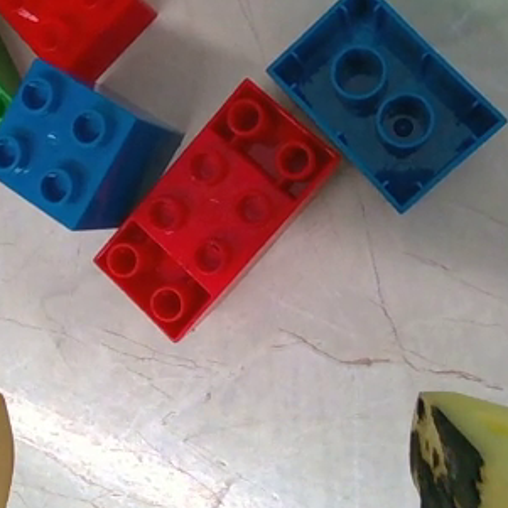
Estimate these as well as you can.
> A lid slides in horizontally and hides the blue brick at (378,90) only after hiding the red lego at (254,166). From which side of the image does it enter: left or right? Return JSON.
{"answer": "left"}
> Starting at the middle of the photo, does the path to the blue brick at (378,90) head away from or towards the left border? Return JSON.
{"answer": "away from"}
